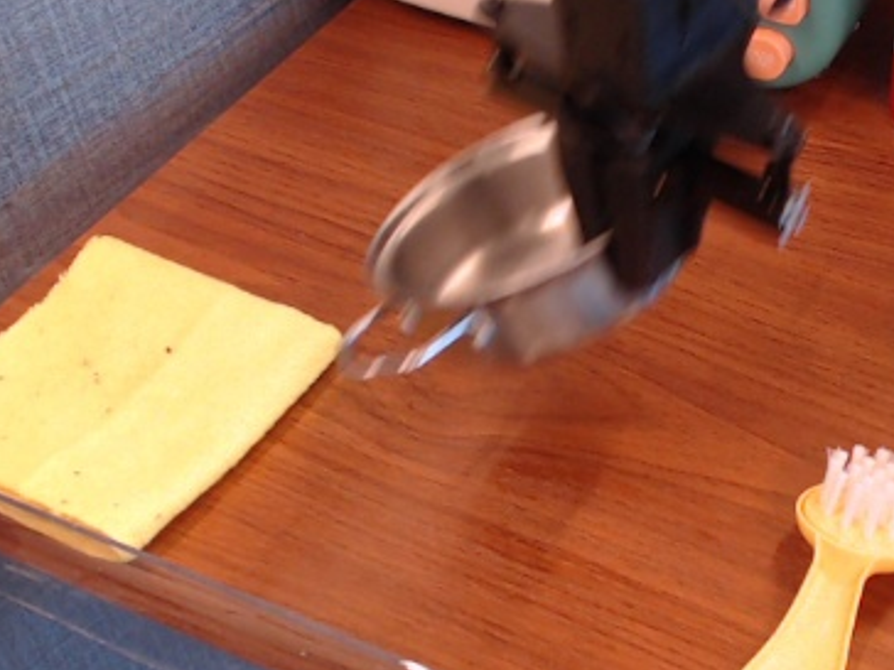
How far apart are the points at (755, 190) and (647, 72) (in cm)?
3.8
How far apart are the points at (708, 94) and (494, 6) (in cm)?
6.9
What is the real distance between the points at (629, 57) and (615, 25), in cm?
0.8
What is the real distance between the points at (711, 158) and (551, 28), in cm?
5.4
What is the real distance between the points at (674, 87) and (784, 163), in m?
0.034
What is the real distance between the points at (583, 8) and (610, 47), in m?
0.011
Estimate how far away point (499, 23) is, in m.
0.385
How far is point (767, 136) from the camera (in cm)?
34.5
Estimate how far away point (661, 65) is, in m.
0.354
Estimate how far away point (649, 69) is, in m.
0.351
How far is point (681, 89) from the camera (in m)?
0.359
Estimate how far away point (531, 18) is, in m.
0.383
